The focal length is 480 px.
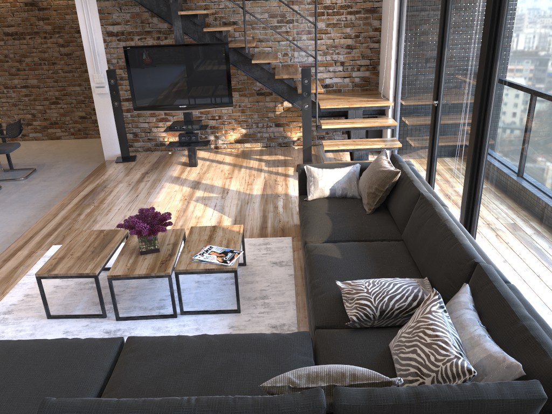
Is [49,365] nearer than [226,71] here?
Yes

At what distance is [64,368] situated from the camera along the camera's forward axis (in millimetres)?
2215

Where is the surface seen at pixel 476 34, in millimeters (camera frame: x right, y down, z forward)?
(1456, -1306, 3465)

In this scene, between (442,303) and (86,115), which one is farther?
(86,115)

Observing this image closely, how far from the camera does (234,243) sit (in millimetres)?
3338

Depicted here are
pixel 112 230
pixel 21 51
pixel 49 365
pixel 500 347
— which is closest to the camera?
pixel 500 347

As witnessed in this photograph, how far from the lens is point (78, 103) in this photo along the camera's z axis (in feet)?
27.6

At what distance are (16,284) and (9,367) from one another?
1.61 meters

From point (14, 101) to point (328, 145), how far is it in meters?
6.07

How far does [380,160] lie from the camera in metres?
3.81

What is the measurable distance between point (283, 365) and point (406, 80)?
4146mm

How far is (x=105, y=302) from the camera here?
336 cm

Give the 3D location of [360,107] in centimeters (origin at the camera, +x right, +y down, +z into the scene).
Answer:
(103, -131, 586)

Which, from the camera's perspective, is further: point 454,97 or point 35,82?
point 35,82

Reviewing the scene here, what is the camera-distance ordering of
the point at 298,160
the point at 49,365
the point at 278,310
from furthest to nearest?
the point at 298,160 > the point at 278,310 > the point at 49,365

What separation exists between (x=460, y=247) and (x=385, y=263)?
564 millimetres

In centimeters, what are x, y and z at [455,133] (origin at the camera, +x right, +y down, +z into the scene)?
(149, -67, 395)

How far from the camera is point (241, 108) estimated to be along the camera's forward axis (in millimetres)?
6675

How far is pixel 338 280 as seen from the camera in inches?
110

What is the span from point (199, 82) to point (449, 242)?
154 inches

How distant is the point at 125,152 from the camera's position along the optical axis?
6528 millimetres

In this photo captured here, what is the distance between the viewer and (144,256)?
3224mm

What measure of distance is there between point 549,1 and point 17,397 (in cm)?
322
